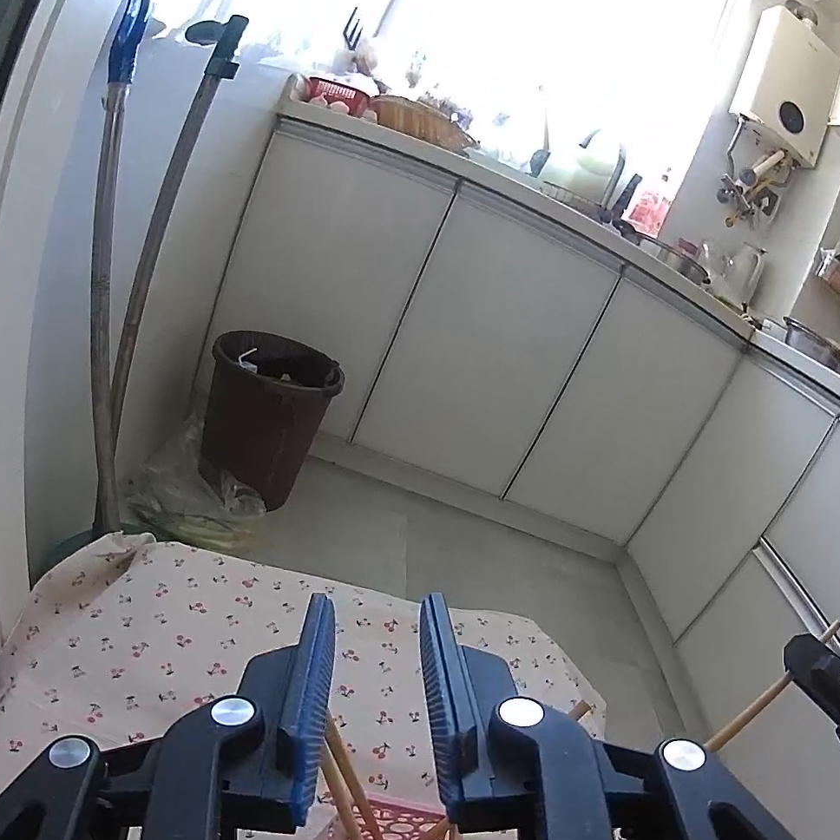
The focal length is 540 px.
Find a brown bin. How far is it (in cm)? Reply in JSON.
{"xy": [262, 420], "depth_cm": 93.5}
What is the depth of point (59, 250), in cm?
43.7
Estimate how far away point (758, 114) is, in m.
1.067
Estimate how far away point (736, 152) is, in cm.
123.1
